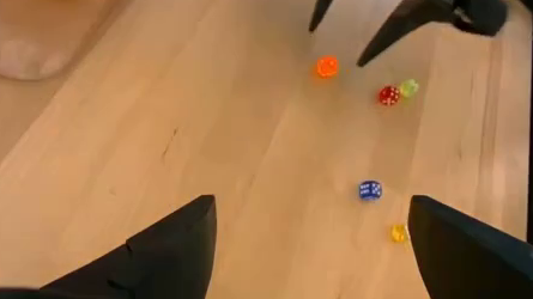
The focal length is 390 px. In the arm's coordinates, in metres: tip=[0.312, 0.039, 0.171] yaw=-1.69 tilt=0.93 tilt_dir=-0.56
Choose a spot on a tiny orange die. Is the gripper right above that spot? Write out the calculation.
Tiny orange die: at (327, 67)
Where the gripper would land: (148, 284)
Offset right in the image ≈ 0.151 m
Offset up in the image ≈ 0.226 m
Image right, in the arm's axes = (cos(yaw), sin(yaw)) = (cos(-1.69), sin(-1.69)) = (-0.119, -0.993)
Image up, in the arm's axes = (-sin(yaw), cos(yaw)) = (0.993, -0.119)
Move = offset right × image right + offset up × image up = 0.151 × (-0.119, -0.993) + 0.226 × (0.993, -0.119) = (0.206, -0.177) m
New position = tip + move = (0.312, 0.039) + (0.206, -0.177) = (0.518, -0.138) m
Length of the move = √(0.206² + (-0.177)²) = 0.272 m
Lined up (within 0.02 m)? 0.272 ≥ 0.02, so no
